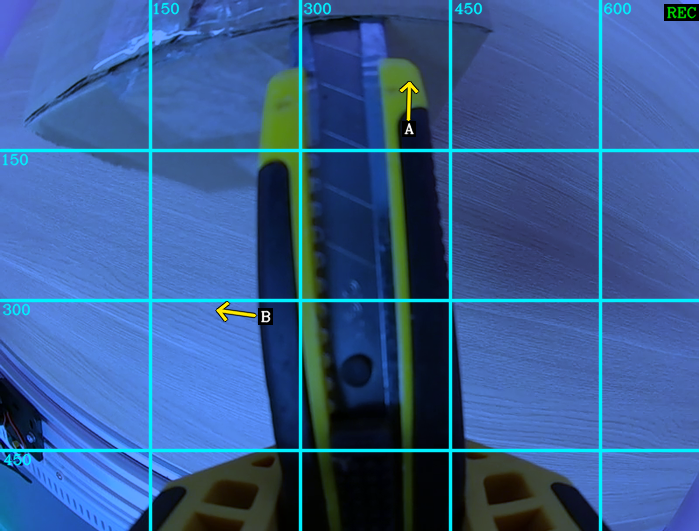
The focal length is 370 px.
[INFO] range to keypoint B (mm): 228
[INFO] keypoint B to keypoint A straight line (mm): 204
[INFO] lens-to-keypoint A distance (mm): 62
